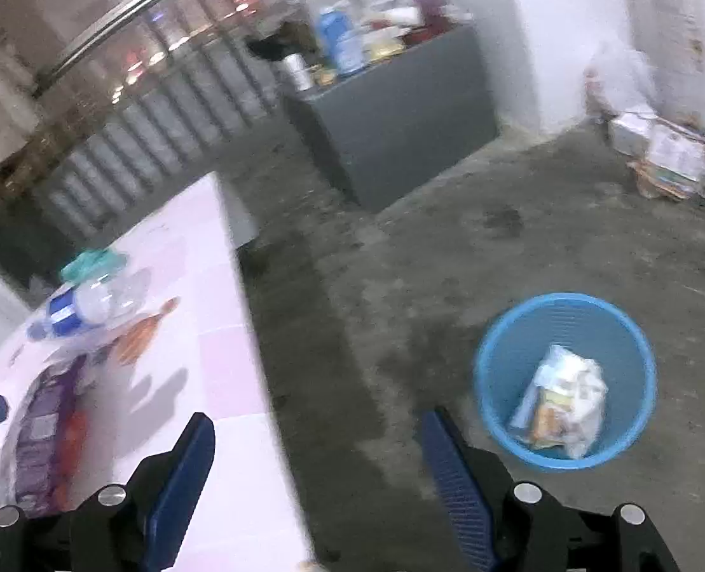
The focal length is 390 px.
Along the camera's viewing axis, the blue basket at (632, 346) is 43.1cm out.
Between the concrete floor at (543, 232) and the spot at (442, 483), the one that comes first in depth is the spot at (442, 483).
Between the spot at (477, 508) and the spot at (583, 179), the one that comes first in depth is the spot at (477, 508).
The direct distance between the concrete floor at (543, 232) and the blue basket at (632, 346) works out to 49.8cm.
Taking depth into account, the spot at (477, 508) and the spot at (156, 398) are 31.3cm apart.
The distance of the spot at (154, 84) from the spot at (442, 483) is about 250.2cm.
The spot at (250, 341) is at a depth of 34.1cm.
